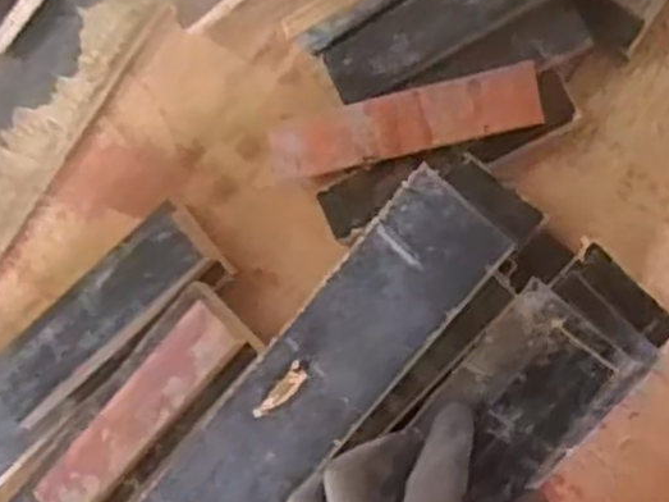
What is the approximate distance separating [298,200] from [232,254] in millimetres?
55

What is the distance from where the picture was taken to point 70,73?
0.654 m

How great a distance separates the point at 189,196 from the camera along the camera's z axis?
2.063 feet

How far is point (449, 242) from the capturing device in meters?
0.476

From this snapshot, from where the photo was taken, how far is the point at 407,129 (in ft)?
1.828

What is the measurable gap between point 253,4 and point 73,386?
26.6cm

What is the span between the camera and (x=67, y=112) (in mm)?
656

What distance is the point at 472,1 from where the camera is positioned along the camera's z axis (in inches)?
21.18

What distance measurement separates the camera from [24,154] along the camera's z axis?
66.4 cm

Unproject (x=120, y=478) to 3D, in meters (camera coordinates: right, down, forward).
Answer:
(-0.129, 0.141, 0.595)

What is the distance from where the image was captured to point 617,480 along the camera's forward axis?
52.2 cm

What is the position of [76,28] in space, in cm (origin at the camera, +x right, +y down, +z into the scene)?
(-16.0, -14.0, 65.5)

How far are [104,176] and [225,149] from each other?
0.089 metres

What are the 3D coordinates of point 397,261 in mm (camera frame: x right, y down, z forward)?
(33, 6, 481)

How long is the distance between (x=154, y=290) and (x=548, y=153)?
0.827ft

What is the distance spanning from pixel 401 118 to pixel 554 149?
9.2cm

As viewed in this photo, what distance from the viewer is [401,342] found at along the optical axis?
478mm

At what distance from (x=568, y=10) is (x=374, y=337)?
0.734 feet
